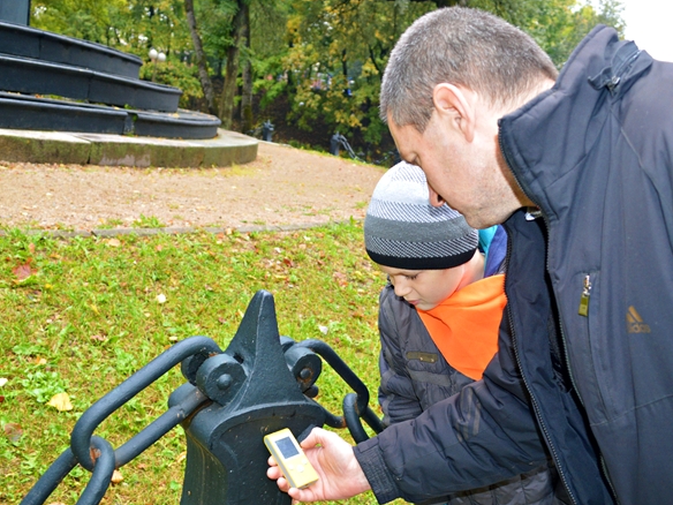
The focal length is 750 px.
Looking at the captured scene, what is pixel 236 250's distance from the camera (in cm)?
559

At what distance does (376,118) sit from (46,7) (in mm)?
12403

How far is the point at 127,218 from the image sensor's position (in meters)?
5.77

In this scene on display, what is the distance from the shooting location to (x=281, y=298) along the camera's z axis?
16.9 feet

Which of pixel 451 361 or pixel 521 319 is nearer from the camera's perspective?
pixel 521 319

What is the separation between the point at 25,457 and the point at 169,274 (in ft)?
5.94

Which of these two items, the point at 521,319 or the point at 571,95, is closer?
the point at 571,95

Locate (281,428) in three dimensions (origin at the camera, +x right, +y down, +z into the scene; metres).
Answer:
(-0.12, 0.37, 1.58)

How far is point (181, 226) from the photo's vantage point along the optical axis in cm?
575

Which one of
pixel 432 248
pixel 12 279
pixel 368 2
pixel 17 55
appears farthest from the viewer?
pixel 368 2

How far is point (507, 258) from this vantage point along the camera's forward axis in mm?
1672

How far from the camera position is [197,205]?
6832mm

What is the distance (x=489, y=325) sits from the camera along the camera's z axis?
2130 millimetres

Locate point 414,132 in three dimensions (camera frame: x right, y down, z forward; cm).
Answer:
(16, -25, 156)

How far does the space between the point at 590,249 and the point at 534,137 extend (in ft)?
0.72

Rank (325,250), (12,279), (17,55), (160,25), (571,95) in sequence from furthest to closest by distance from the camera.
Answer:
1. (160,25)
2. (17,55)
3. (325,250)
4. (12,279)
5. (571,95)

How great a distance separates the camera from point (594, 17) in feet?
217

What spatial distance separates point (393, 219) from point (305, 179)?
868 centimetres

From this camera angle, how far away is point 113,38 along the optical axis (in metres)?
33.8

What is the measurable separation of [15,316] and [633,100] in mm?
3658

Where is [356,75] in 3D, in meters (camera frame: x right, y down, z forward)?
(0.86, -7.50, 32.00)

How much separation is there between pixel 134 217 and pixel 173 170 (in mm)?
3084
